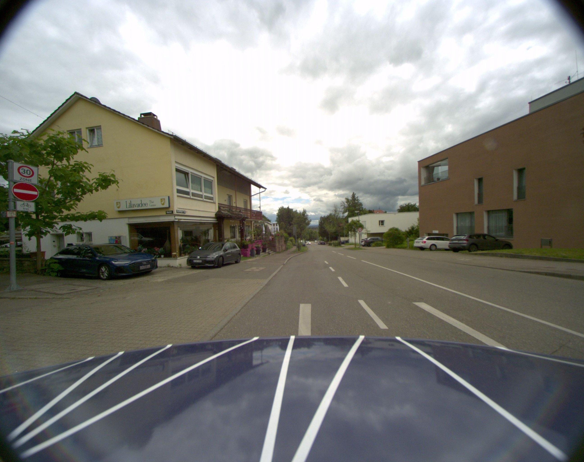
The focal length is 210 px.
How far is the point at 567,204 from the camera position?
14205mm

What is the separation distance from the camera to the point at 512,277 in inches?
309

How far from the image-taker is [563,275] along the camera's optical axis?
7.29 m

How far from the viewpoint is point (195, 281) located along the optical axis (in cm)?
826

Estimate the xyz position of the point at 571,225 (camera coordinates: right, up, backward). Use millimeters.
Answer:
(19090, 571, -14093)

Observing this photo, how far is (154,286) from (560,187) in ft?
83.6

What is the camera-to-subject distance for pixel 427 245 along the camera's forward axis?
19918 mm

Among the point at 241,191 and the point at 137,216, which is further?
the point at 241,191

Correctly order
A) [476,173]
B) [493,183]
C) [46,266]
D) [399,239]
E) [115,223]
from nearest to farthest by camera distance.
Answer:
[46,266], [115,223], [493,183], [476,173], [399,239]

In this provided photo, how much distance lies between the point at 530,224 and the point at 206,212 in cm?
2485

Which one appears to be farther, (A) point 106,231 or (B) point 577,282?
(A) point 106,231

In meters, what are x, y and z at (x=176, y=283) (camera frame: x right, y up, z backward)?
(-4.49, -1.95, -7.93)

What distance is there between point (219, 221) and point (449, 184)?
24.7 m

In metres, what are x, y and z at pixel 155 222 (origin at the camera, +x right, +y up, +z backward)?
(-7.63, 0.58, -11.39)

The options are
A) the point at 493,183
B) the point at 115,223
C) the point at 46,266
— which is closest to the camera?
the point at 46,266

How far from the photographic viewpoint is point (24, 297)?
611cm

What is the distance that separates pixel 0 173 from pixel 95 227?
4928mm

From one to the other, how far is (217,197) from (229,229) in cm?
531

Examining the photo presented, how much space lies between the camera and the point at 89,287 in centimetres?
744

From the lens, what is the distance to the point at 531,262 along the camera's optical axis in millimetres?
10406

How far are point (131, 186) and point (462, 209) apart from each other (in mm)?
28738

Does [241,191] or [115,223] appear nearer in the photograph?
[115,223]

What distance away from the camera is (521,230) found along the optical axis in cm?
1677
